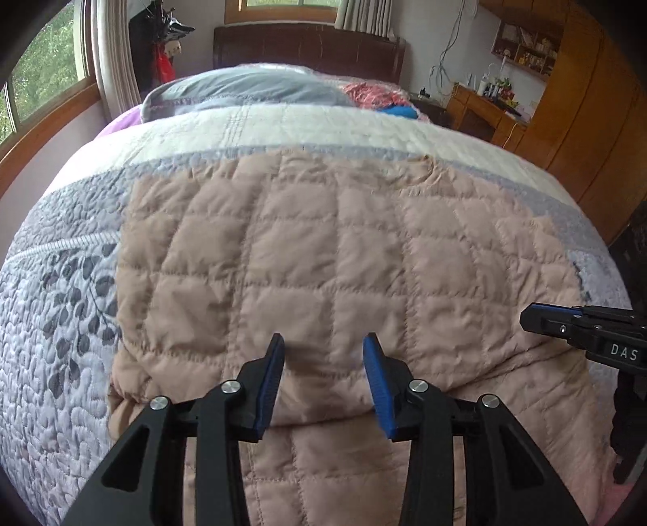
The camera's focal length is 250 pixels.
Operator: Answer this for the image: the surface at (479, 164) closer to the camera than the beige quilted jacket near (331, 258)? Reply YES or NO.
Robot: NO
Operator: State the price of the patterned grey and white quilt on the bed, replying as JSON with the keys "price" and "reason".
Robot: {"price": null, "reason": "The photo shows no price for the quilt, so it can't be told."}
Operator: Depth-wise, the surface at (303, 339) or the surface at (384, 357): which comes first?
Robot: The surface at (384, 357)
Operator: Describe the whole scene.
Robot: A beige quilted garment or cloth lies spread on a bed covered with a grey and white patterned quilt, with black gripper jaws in the foreground. Behind it are rumpled bedding, a dark brown headboard and windows with greenery outside. Wooden furniture and a small wall shelf holding assorted items stand on the right.
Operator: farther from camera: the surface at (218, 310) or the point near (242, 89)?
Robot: The point near (242, 89)
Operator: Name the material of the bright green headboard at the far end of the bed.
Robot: The headboard is dark brown rather than bright green, and it looks like leather or a similar padded material.
